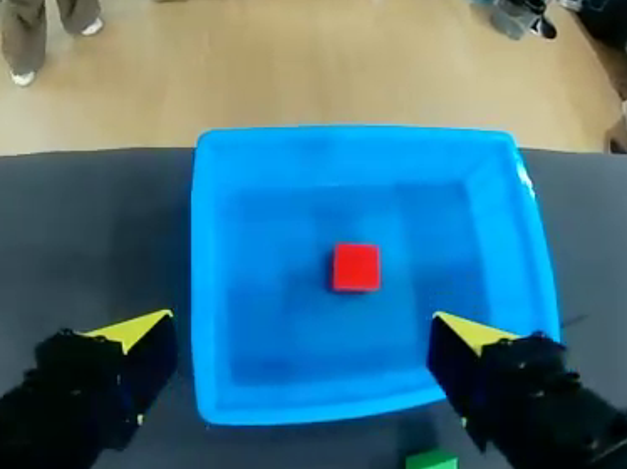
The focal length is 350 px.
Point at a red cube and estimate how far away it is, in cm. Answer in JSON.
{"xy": [357, 272], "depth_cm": 22.0}
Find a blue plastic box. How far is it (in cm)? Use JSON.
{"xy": [290, 349], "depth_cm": 22.5}
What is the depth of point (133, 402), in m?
0.070
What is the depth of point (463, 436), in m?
0.205
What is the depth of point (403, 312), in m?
0.241
